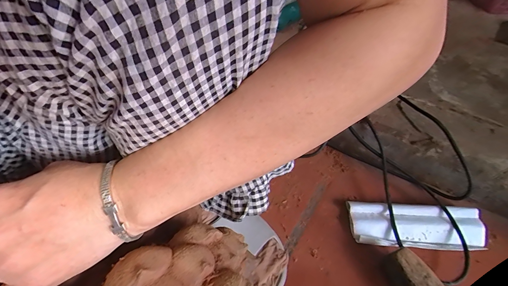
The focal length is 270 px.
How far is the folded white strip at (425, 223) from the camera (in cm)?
45.7
